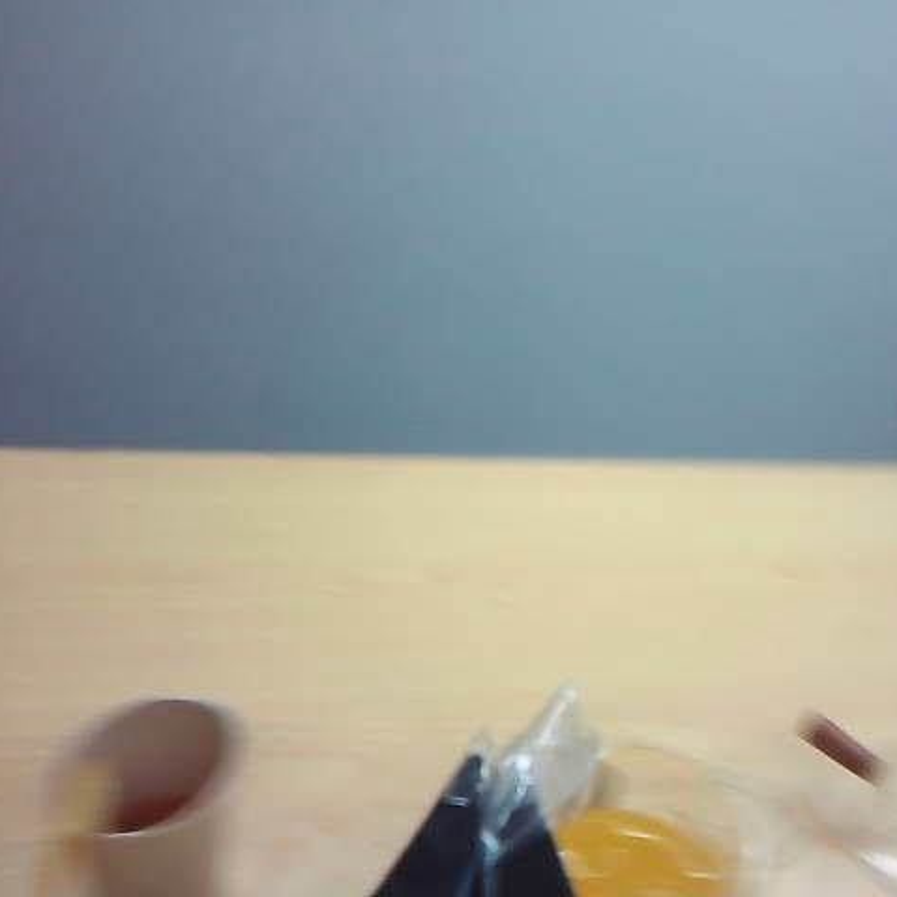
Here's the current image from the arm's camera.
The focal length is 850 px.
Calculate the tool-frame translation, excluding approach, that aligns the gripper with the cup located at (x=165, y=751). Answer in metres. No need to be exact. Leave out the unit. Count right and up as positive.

[-0.19, -0.24]

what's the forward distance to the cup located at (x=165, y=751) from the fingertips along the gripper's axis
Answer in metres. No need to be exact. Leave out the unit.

0.22

